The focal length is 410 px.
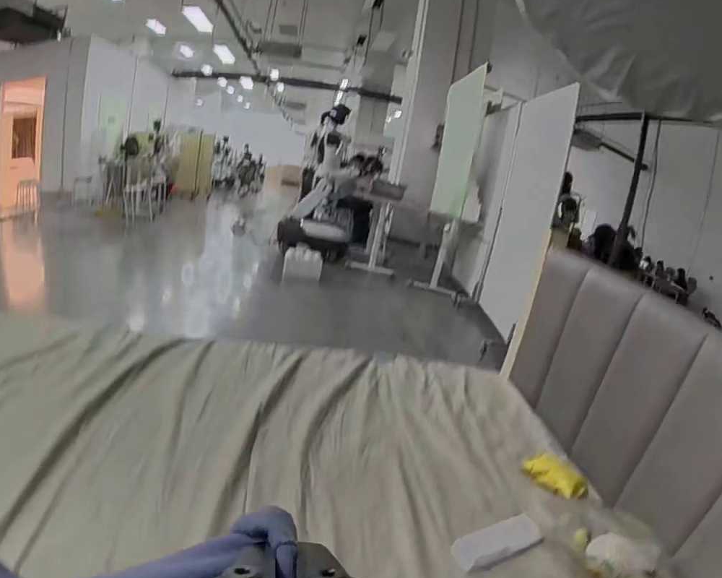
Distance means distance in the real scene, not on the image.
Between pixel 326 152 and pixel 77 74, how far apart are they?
4929mm

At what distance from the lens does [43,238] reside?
3.674m

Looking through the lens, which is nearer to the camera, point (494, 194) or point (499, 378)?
point (499, 378)

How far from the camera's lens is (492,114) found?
375.9 centimetres

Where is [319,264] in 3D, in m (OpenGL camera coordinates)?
(-0.335, 0.202, -3.372)

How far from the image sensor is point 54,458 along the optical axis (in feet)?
1.392

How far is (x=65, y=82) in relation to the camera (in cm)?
509.9

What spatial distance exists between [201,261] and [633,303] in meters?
3.428

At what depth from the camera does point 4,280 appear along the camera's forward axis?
243.2 centimetres

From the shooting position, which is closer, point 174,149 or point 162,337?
point 162,337

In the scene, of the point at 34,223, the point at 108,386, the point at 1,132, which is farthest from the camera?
the point at 1,132

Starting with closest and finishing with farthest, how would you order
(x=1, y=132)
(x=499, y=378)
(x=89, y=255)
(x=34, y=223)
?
1. (x=499, y=378)
2. (x=89, y=255)
3. (x=34, y=223)
4. (x=1, y=132)

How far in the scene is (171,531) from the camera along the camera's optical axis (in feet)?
1.255

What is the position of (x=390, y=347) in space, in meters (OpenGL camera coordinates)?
(0.175, -0.337, -2.408)

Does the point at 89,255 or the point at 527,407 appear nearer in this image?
the point at 527,407

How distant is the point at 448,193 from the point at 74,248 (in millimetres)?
3729

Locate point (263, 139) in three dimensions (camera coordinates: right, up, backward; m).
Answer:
(-1.577, 2.633, -6.733)

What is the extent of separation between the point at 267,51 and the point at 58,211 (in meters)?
4.485

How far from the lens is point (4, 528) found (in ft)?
0.951

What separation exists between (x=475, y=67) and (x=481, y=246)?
3338 mm

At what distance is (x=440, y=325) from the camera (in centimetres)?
298.6

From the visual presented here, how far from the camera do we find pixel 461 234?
4.190 m

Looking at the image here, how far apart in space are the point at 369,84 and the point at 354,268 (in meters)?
4.243
